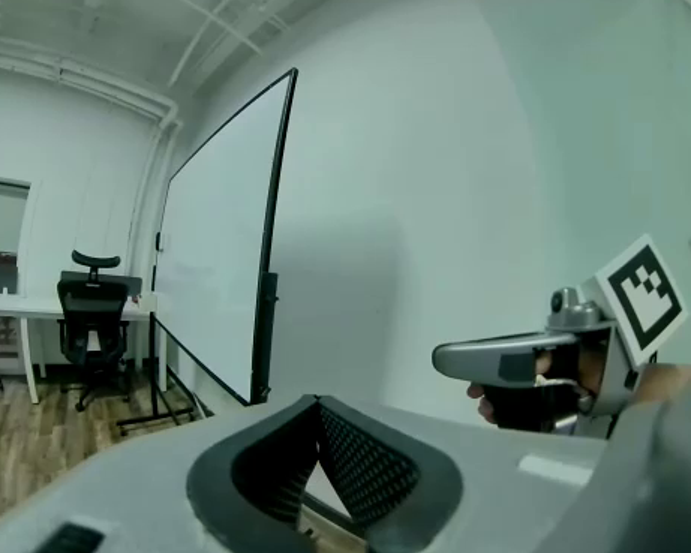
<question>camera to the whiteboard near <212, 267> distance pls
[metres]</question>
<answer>I'd say 0.606 metres.</answer>
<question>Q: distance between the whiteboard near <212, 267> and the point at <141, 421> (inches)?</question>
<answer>Estimated: 53.1 inches.</answer>
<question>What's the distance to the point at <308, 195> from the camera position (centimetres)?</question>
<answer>The point at <308, 195> sits about 105.2 centimetres away.</answer>
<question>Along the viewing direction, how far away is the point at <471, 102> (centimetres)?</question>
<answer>About 70.4 centimetres.</answer>
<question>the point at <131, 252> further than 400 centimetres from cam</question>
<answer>No.</answer>
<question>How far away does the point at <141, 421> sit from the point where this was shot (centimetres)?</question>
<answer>The camera is 93.8 centimetres from the point at <141, 421>.</answer>
